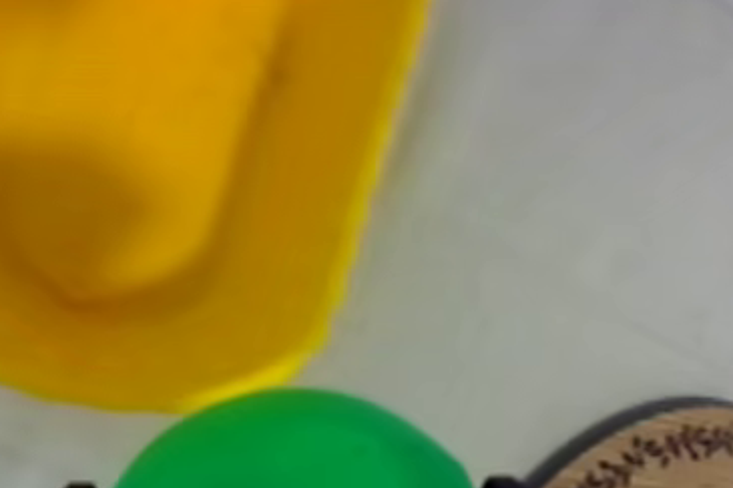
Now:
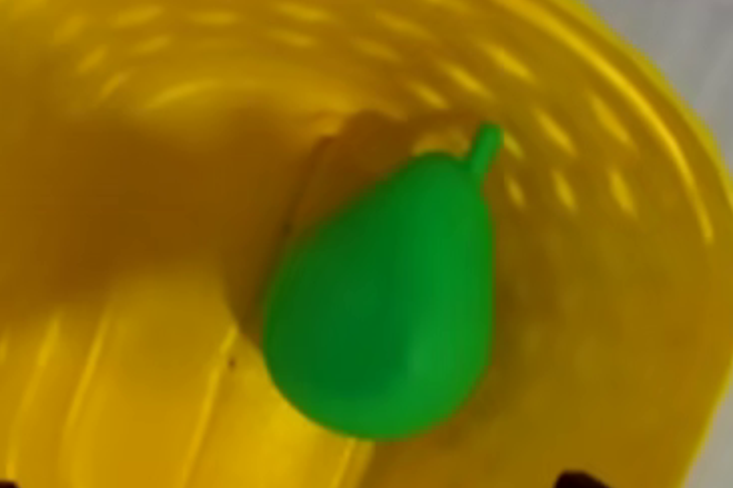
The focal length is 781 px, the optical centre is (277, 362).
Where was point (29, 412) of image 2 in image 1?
out of view
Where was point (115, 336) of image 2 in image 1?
[41, 118]
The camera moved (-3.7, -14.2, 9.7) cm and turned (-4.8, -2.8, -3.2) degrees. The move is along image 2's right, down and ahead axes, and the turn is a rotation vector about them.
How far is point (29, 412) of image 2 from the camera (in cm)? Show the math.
In image 1: out of view, so can't triangulate
Depth ≈ 23.4 cm
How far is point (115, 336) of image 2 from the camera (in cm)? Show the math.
In image 1: (41, 118)
Lens distortion: too large to triangulate
Depth ≈ 24.2 cm
